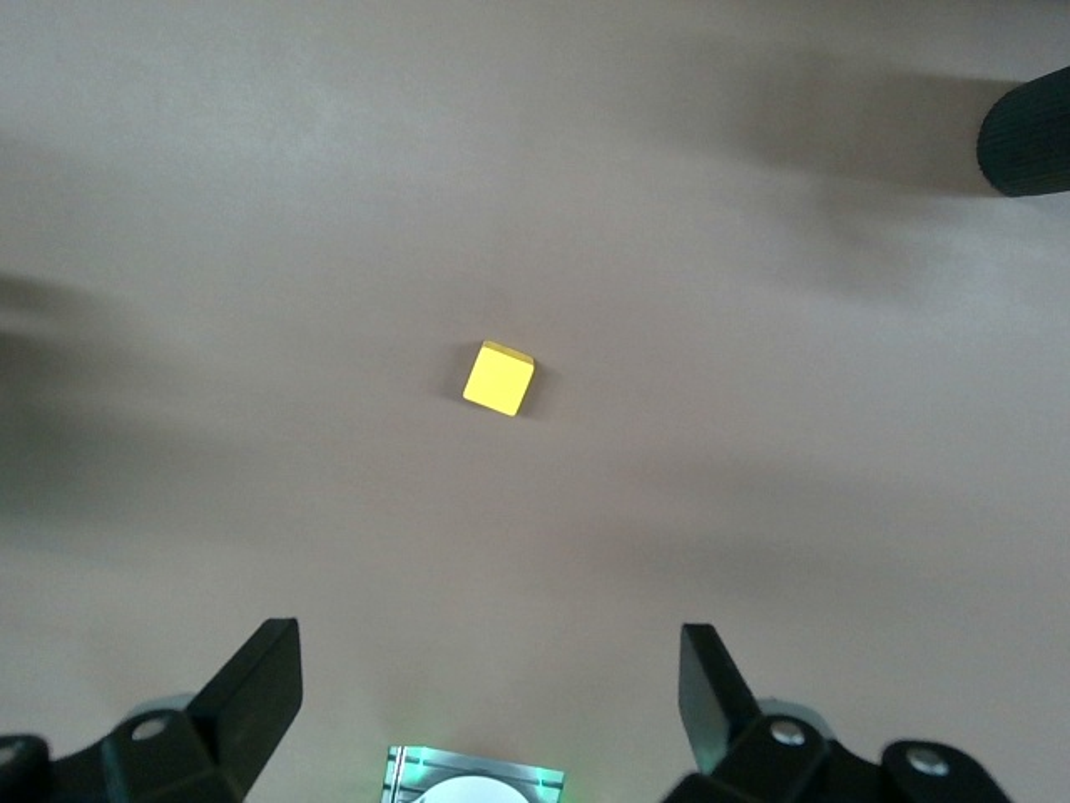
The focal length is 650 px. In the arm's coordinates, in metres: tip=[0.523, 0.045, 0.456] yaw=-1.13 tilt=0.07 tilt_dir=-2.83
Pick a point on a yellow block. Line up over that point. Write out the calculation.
Yellow block: pixel (499, 380)
Going straight down, the gripper lands at: (526, 384)
Offset right in the image ~ -0.024 m
Offset up in the image ~ 0.003 m
Image right, in the arm's axes = (cos(yaw), sin(yaw)) = (cos(-1.13), sin(-1.13)) = (0.427, -0.904)
Image up, in the arm's axes = (-sin(yaw), cos(yaw)) = (0.904, 0.427)
Move = offset right * image right + offset up * image up = -0.024 * (0.427, -0.904) + 0.003 * (0.904, 0.427) = (-0.008, 0.023) m
New position = tip + move = (0.523, 0.045) + (-0.008, 0.023) = (0.515, 0.068) m
Distance to move = sqrt((-0.008)**2 + 0.023**2) = 0.024 m
Lined up before the move (within 0.02 m)? 0.024 >= 0.02, so no
